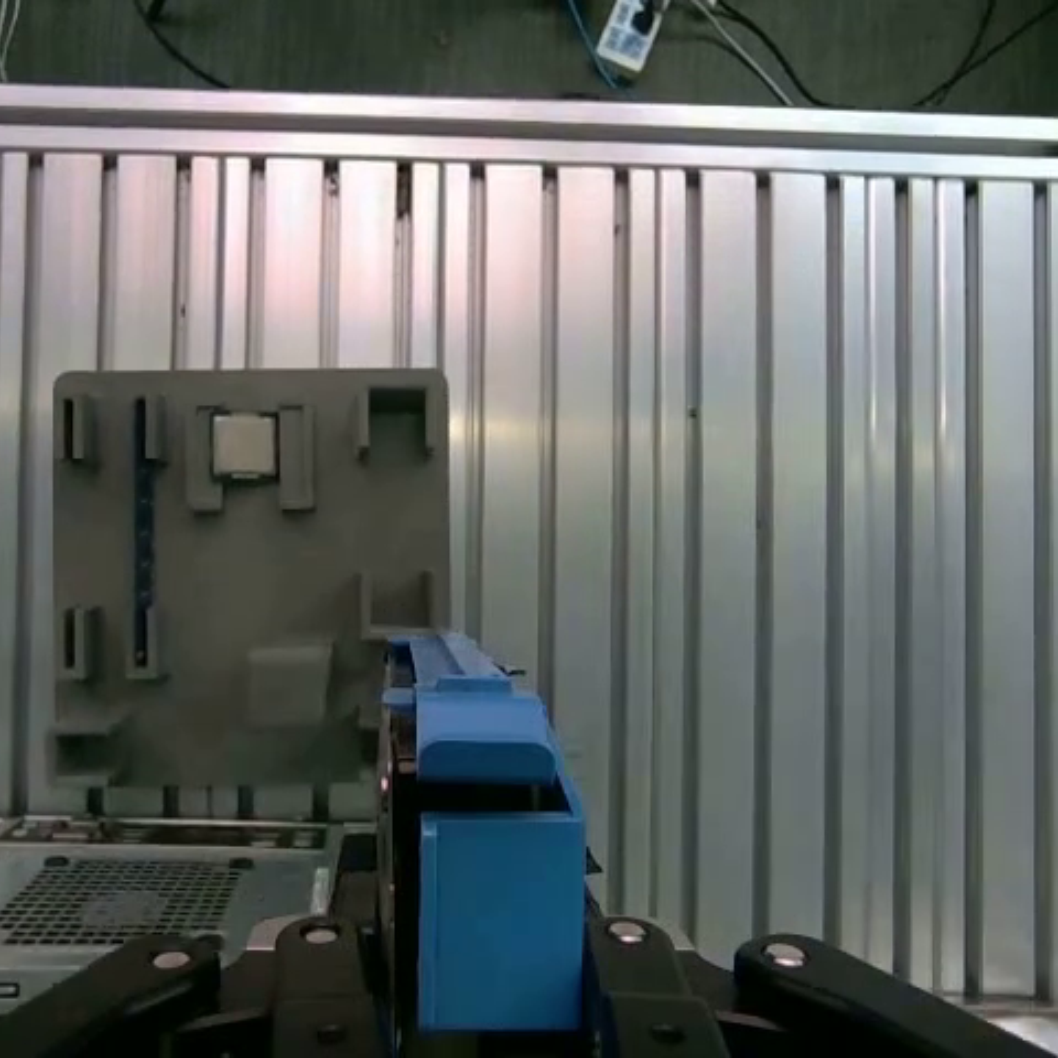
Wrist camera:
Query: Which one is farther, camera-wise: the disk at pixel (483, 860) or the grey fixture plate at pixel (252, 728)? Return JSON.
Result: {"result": "grey fixture plate"}
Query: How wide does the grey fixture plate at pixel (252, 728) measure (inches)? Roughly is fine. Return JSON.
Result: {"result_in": 8}
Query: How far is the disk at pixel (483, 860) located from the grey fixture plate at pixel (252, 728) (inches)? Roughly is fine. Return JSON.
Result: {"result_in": 14}
